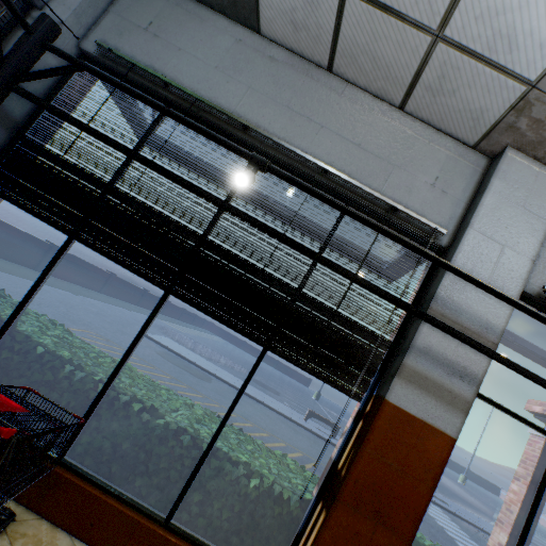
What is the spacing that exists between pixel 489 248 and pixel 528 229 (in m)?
0.45

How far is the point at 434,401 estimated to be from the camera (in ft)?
9.05

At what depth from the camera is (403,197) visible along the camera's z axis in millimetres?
3475

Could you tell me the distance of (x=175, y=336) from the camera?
72.5ft

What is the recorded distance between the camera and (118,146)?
2.75 m

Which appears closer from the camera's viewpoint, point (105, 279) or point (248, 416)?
point (248, 416)

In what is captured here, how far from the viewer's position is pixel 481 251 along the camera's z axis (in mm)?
3070

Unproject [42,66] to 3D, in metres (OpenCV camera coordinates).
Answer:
(-2.26, -2.02, 3.69)

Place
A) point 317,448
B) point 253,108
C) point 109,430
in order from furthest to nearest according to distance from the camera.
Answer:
1. point 317,448
2. point 253,108
3. point 109,430

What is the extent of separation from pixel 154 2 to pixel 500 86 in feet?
12.1

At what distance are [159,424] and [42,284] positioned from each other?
175 centimetres

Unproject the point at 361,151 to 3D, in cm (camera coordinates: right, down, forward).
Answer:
(94, -126, 360)

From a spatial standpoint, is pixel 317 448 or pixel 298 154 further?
pixel 317 448

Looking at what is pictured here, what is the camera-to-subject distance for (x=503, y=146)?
3.36 m

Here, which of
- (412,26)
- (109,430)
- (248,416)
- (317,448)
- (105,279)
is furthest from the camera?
(105,279)

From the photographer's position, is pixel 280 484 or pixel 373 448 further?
pixel 280 484

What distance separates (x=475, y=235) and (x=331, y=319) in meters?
1.58

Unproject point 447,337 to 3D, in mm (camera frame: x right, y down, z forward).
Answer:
(1555, 583, 2886)

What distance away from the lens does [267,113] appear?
3.71m

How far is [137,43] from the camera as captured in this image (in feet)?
12.9

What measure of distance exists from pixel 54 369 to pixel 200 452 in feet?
5.22

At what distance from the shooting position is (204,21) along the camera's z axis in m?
3.99

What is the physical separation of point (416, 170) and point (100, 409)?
3.91 metres
